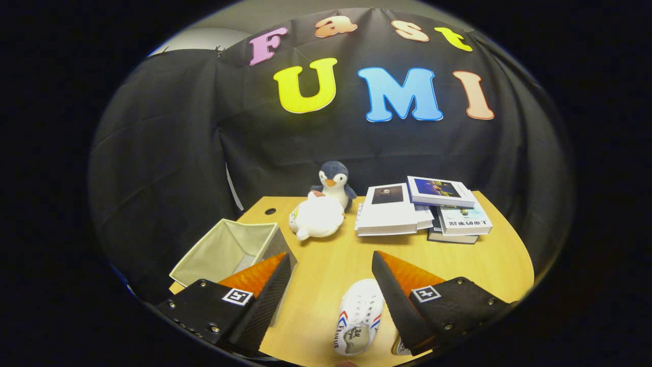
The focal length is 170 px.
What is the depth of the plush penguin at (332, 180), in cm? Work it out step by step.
Real size ≈ 16.0 cm
Opposite edges: (319, 172), (356, 195)
Size in the image = √((356 - 319)² + (195 - 172)²) = 44 px
Depth = focal length × real size / size in the image = 170 × 16.0 / 44 = 61.8 cm
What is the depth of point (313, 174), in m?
0.86
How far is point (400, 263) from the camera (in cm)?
11.2
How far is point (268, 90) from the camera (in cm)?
68.2
